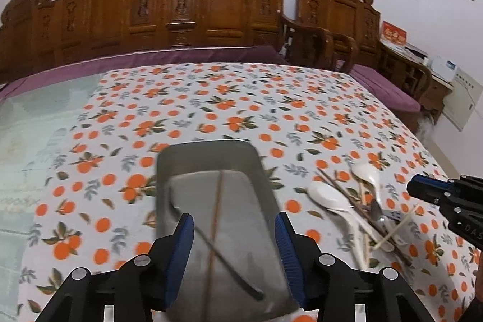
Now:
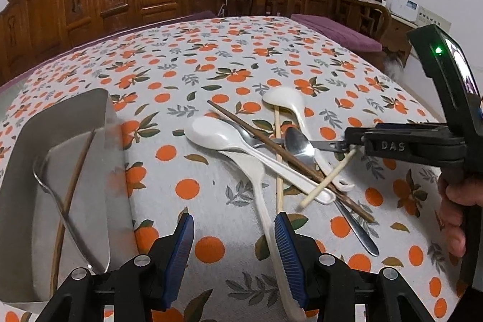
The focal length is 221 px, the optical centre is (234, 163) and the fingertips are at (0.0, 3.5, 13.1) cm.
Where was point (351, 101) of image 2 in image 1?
[404, 177]
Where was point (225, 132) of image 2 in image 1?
[338, 198]
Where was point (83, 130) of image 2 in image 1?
[211, 168]
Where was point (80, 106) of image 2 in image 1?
[222, 150]
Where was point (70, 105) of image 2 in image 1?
[212, 147]
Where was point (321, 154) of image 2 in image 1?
[387, 220]
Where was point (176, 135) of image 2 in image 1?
[298, 192]
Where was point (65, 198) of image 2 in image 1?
[208, 231]
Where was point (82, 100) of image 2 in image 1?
[225, 146]
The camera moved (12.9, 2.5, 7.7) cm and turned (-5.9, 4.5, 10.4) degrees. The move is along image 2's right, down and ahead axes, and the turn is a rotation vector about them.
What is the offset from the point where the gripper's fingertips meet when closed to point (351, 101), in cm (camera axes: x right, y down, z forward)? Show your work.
Same point in image 1: (404, 177)
Lens distortion: too large to triangulate
Depth ≈ 28.5 cm
Right of the camera ≈ 17.1 cm
Down from the camera ≈ -9.0 cm
Offset = (right, down, depth) - fingertips = (17.1, -9.0, 28.5) - (0.0, 3.5, 13.1) = (17.1, -12.5, 15.4) cm
Between the fingers? no
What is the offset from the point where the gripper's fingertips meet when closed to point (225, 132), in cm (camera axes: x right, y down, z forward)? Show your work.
Same point in image 1: (338, 198)
Lens distortion: too large to triangulate
Depth ≈ 19.9 cm
Right of the camera = (x - centre x) × depth / focal length = (225 - 234) × 19.9 / 221 = -0.8 cm
Down from the camera = (y - centre y) × depth / focal length = (132 - 163) × 19.9 / 221 = -2.8 cm
Offset = (right, down, depth) - fingertips = (-0.8, -2.8, 19.9) - (0.0, 3.5, 13.1) = (-0.8, -6.3, 6.8) cm
Between the fingers? no
